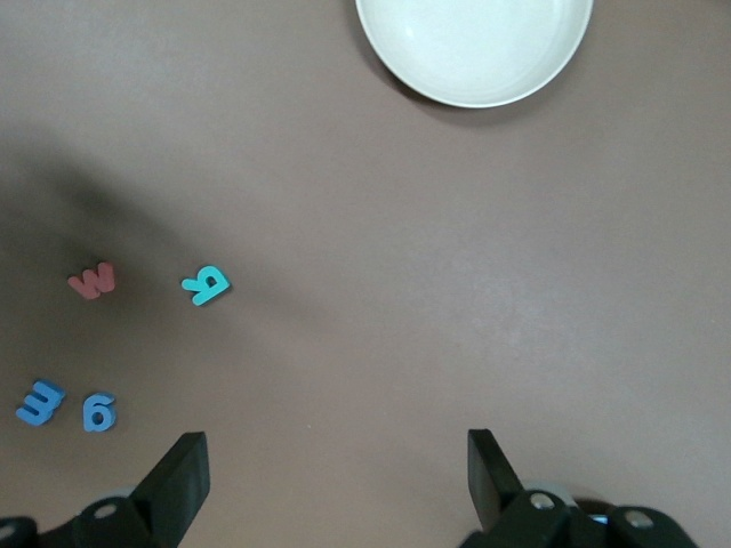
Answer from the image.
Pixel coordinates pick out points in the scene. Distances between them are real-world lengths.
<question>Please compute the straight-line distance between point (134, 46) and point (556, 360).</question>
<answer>Looks like 18.3 in.</answer>
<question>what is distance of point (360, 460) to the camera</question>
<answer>16.1 in, roughly.</answer>
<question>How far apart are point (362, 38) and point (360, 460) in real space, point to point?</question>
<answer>About 14.9 in, straight-line.</answer>
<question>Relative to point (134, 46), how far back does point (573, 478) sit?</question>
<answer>About 2.3 in.</answer>
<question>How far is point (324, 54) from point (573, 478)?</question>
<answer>Roughly 18.0 in.</answer>
